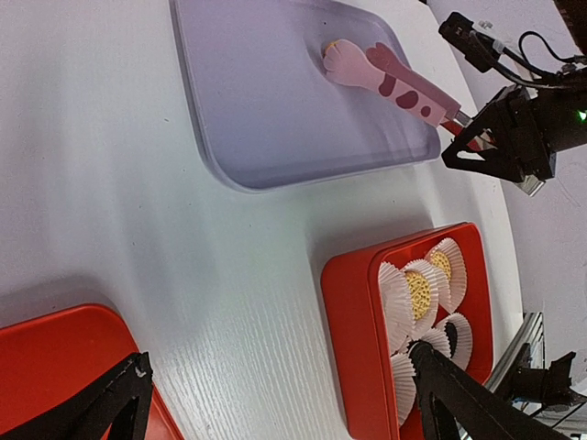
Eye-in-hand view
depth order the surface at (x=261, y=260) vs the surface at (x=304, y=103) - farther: the surface at (x=304, y=103)
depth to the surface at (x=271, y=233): 23.0 centimeters
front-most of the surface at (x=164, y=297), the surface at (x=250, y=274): the surface at (x=164, y=297)
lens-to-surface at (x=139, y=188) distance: 18.6 centimeters
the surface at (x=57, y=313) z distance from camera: 14.2 centimeters
